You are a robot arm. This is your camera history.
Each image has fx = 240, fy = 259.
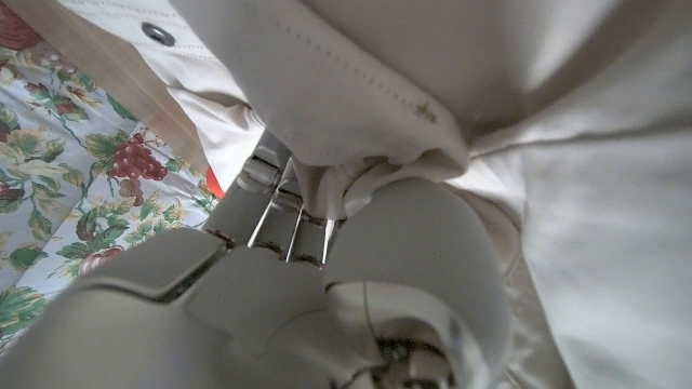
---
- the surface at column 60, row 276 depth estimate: 0.392 m
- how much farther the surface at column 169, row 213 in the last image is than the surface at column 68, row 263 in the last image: 0.110 m
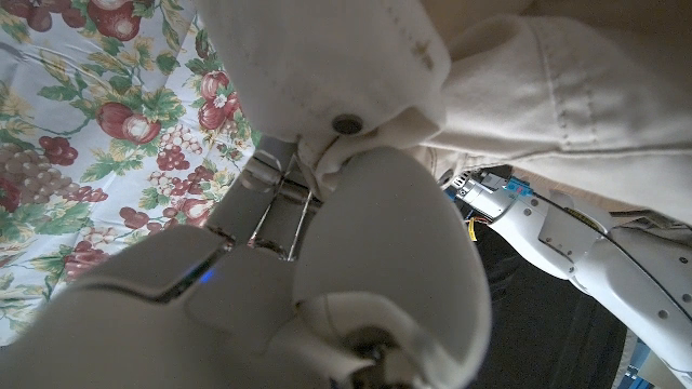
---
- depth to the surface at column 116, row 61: 0.400 m
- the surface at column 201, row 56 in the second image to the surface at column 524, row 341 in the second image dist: 1.769 m
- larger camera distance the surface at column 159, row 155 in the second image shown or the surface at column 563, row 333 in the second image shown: the surface at column 563, row 333 in the second image shown
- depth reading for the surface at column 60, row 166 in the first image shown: 0.386 m
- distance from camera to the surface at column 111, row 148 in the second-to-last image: 0.428 m
